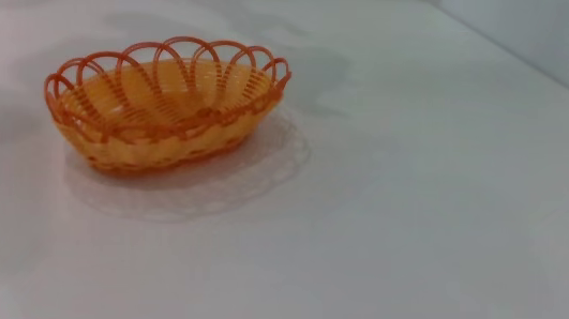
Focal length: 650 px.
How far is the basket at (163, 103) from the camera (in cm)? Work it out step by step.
True size ≈ 16.1 cm
Opposite edges: (57, 128), (291, 76)
Size in pixels = √((291 - 57)² + (128 - 76)²) = 240 px
Depth = focal length × true size / size in pixels = 650 × 16.1 / 240 = 43.6 cm
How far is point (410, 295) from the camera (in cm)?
32.8
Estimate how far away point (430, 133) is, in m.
0.510
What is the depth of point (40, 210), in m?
0.350
